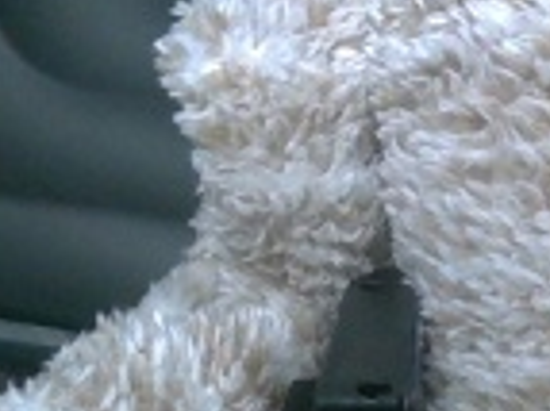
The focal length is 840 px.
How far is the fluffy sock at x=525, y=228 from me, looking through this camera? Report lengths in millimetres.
94

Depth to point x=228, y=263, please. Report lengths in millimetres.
118

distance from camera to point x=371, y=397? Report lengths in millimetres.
79

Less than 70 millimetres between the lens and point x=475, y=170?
No

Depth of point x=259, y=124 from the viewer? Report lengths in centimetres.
12

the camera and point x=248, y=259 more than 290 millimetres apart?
No

